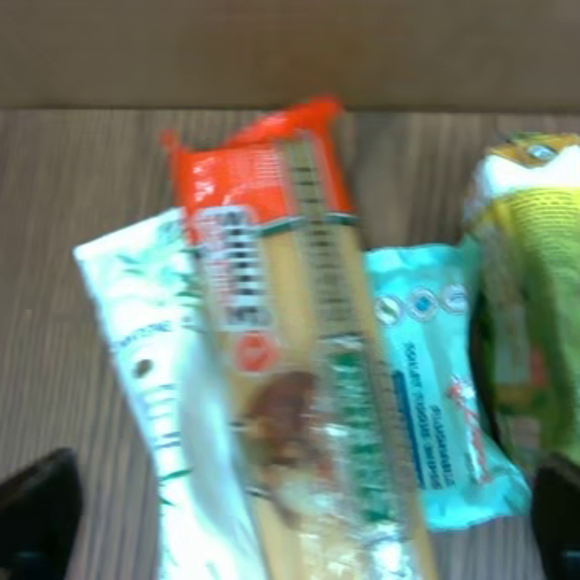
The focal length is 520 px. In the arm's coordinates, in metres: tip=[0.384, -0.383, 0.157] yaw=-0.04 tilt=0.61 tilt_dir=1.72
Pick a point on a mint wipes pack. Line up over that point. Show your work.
Mint wipes pack: at (472, 484)
Spot straight below the gripper: (348, 418)
Error right in the picture ≈ 0.056 m
Error up in the picture ≈ -0.027 m
Picture right, in the arm's axes = (cos(yaw), sin(yaw)) = (cos(-0.04), sin(-0.04)) = (0.999, -0.040)
Picture up, in the arm's axes = (-sin(yaw), cos(yaw)) = (0.040, 0.999)
Move = error right * picture right + error up * picture up = 0.056 * (0.999, -0.040) + (-0.027) * (0.040, 0.999) = (0.055, -0.029) m
Goal = tip + move = (0.384, -0.383) + (0.055, -0.029) = (0.439, -0.412) m
Length of the move = sqrt(0.055^2 + (-0.029)^2) = 0.062 m
Lined up before the move (within 0.02 m)? 0.062 >= 0.02, so no
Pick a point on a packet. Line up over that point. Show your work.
Packet: at (558, 411)
Spot straight below the gripper: (348, 418)
Error right in the picture ≈ 0.080 m
Error up in the picture ≈ 0.007 m
Picture right, in the arm's axes = (cos(yaw), sin(yaw)) = (cos(-0.04), sin(-0.04)) = (0.999, -0.040)
Picture up, in the arm's axes = (-sin(yaw), cos(yaw)) = (0.040, 0.999)
Move = error right * picture right + error up * picture up = 0.080 * (0.999, -0.040) + 0.007 * (0.040, 0.999) = (0.080, 0.004) m
Goal = tip + move = (0.384, -0.383) + (0.080, 0.004) = (0.464, -0.379) m
Length of the move = sqrt(0.080^2 + 0.004^2) = 0.080 m
Lined up before the move (within 0.02 m)? 0.080 >= 0.02, so no
